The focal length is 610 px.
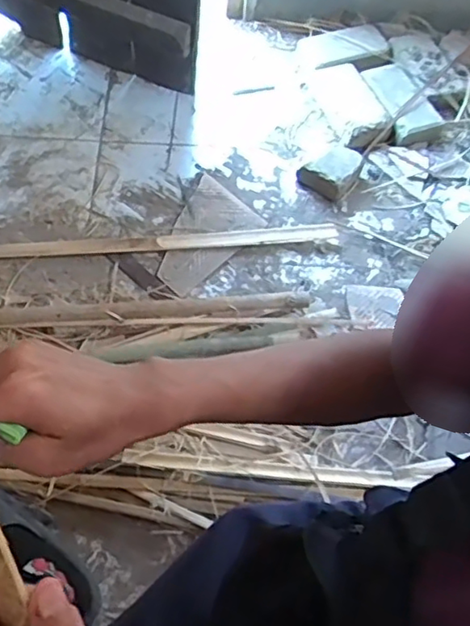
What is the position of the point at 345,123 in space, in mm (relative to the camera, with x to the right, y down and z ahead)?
(255, -439, 1397)

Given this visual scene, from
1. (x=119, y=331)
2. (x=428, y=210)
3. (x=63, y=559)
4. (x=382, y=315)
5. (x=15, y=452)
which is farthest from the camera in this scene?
(x=428, y=210)

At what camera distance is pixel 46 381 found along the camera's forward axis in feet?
1.18

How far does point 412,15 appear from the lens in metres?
1.62

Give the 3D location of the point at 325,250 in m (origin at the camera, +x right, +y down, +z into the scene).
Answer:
(0.185, -0.131, 1.265)

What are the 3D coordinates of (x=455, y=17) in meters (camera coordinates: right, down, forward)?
(0.622, -0.834, 1.694)

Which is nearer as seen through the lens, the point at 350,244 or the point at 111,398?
the point at 111,398

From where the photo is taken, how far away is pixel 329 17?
1.64m

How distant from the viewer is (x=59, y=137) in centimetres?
134.0

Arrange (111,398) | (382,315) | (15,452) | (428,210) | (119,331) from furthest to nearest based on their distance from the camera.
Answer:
1. (428,210)
2. (382,315)
3. (119,331)
4. (111,398)
5. (15,452)

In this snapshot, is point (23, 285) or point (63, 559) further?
point (23, 285)

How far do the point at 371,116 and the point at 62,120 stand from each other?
28.29 inches

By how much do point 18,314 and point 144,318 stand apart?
22.4cm

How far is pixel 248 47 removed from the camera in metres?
1.60

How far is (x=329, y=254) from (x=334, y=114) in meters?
0.39

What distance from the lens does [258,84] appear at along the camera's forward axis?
59.65 inches

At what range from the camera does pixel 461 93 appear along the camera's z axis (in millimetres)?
1480

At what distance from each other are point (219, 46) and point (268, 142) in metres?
0.40

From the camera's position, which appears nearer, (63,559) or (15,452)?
(15,452)

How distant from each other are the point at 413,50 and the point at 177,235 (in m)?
0.81

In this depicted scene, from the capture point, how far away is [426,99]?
56.53 inches

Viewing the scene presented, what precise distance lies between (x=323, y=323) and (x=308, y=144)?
0.48 metres

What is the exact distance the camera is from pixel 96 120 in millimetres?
1382
